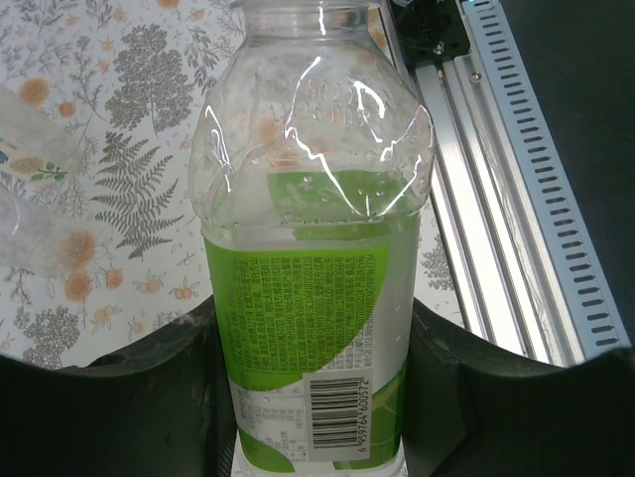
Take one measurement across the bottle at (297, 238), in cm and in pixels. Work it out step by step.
True size ≈ 4.9 cm
Edge pixels: (204, 238), (418, 238)
Apparent size = 418 − 204 = 214 px
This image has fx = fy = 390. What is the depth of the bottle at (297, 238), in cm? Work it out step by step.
Distance from the camera = focal length × true size / apparent size = 390 × 4.9 / 214 = 8.9 cm
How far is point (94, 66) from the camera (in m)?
0.469
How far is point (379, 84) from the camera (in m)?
0.087
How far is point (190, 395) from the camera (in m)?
0.084
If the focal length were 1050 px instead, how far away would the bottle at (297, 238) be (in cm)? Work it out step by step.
Distance from the camera = focal length × true size / apparent size = 1050 × 4.9 / 214 = 24.0 cm
